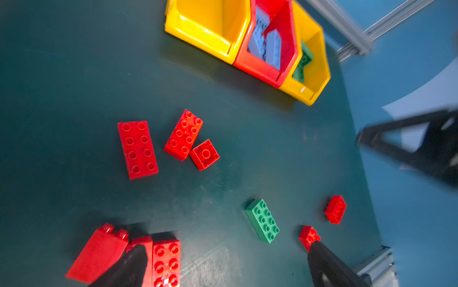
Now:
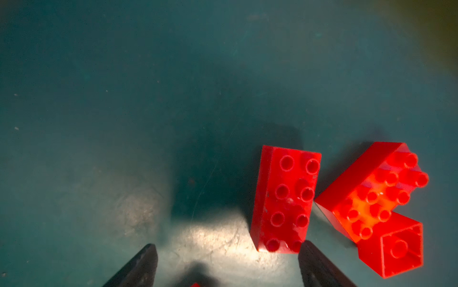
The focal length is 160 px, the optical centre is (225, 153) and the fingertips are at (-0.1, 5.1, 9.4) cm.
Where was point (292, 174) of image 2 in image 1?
[132, 132]
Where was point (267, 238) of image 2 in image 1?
[130, 166]
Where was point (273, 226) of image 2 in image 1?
[131, 159]
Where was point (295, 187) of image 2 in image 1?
[136, 137]
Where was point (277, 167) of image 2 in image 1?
[122, 130]
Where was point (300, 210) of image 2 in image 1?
[144, 147]
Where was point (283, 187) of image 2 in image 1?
[129, 138]
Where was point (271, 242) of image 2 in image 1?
[134, 168]
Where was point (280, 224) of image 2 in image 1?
[135, 157]
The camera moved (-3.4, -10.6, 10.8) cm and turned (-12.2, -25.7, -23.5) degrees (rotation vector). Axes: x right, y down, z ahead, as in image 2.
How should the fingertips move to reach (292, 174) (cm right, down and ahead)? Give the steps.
In image 1: (132, 132)
Lens distortion: small
Without the rotation = (132, 132) rotated by (12.2, 25.7, 23.5) degrees = (229, 81)
Disparity in y = 81 - 174 = -93 px
Pixels from centre = 81 - 153 = -72 px
Depth = (focal length × move down - pixels from centre × move ahead) / disparity = (160 × (-10.6) - (-72) × 10.8) / (-93) = (-1696 - (-777.6)) / (-93) = -918.4 / (-93) = 9.9 cm
Right of the camera = (x - centre x) × depth / focal length = (292 - 225) × 9.9 / 160 = 4.1 cm
Down from the camera = (y - centre y) × depth / focal length = (174 - 153) × 9.9 / 160 = 1.3 cm
Offset = (right, down, depth) - fingertips = (4.1, 1.3, 9.9) - (-0.1, 5.1, 9.4) = (4.2, -3.8, 0.5) cm
Would closing now pinch that exact spot? no
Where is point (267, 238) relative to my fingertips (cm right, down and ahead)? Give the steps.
In image 1: (130, 166)
Lens distortion: small
Without the rotation = (130, 166) rotated by (12.2, 25.7, 23.5) degrees = (217, 112)
Disparity in y = 112 - 238 = -126 px
Pixels from centre = 112 - 153 = -41 px
Depth = (focal length × move down - pixels from centre × move ahead) / disparity = (160 × (-10.6) - (-41) × 10.8) / (-126) = (-1696 - (-442.8)) / (-126) = -1253.2 / (-126) = 9.9 cm
Right of the camera ≈ 2.6 cm
Down from the camera ≈ 4.9 cm
Offset = (right, down, depth) - fingertips = (2.6, 4.9, 9.9) - (-0.1, 5.1, 9.4) = (2.7, -0.2, 0.5) cm
Would closing now pinch that exact spot? maybe
